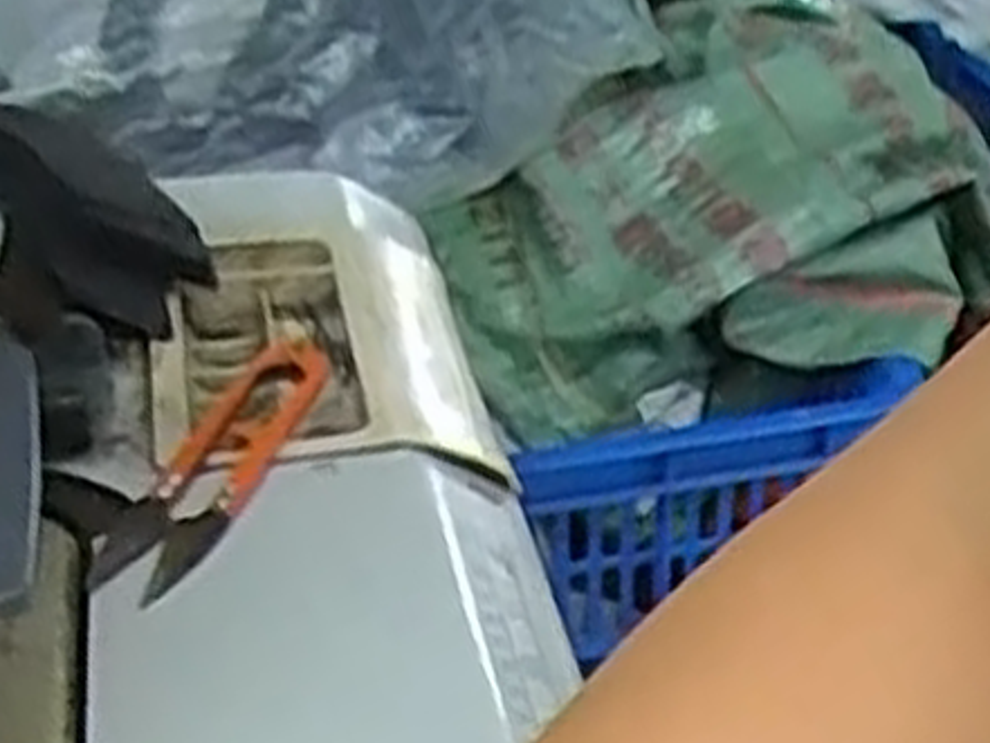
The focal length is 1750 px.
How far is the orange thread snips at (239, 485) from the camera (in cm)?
49.3
